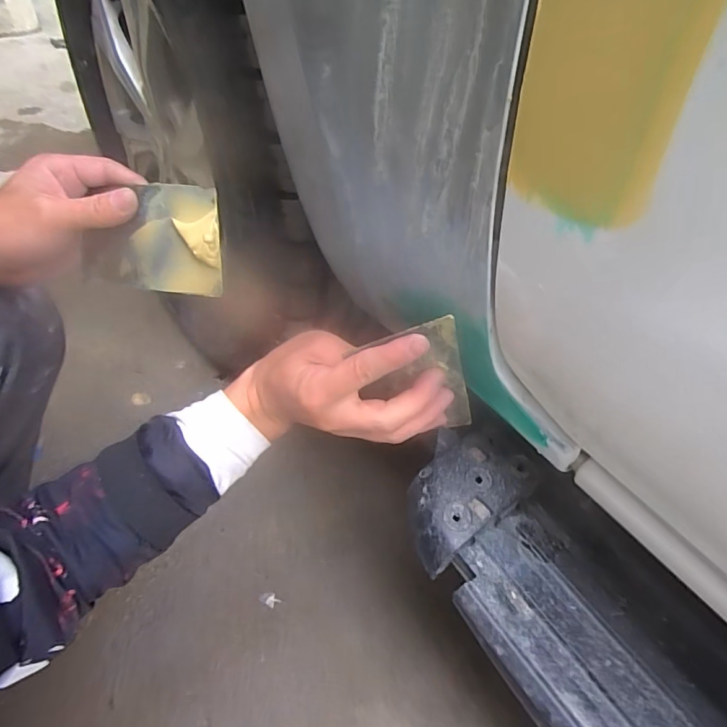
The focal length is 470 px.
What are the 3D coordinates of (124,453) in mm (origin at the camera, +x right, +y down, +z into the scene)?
(-174, 66, 346)

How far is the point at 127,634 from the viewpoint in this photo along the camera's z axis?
0.57 meters

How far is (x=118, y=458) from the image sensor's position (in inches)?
13.51

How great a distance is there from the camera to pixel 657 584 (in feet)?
1.10

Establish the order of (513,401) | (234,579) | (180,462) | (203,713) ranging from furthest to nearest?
(234,579) > (203,713) > (180,462) > (513,401)

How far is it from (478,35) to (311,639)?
614mm

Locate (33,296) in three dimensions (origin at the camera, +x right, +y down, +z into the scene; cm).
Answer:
(-28.2, -5.7, 40.5)

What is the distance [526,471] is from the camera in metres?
0.37

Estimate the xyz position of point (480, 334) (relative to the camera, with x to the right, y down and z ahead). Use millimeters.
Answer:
(73, -18, 294)

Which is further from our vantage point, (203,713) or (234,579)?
(234,579)

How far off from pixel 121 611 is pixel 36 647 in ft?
1.11

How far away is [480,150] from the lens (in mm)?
223

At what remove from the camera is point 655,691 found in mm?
295

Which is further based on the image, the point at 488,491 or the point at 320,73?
the point at 488,491

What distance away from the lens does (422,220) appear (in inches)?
10.57

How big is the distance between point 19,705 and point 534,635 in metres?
0.56

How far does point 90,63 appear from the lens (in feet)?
2.48

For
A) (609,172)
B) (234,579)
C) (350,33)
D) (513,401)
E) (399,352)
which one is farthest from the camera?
(234,579)

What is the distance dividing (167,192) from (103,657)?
53.6cm

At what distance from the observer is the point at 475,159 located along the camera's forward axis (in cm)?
22.7

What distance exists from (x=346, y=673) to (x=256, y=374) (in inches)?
16.08

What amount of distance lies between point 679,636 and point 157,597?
0.56 m
